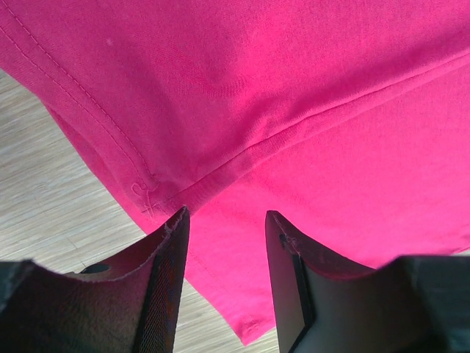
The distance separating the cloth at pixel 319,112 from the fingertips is 7.3 cm.
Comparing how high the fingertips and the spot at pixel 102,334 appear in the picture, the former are higher.
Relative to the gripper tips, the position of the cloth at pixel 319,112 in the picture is higher.
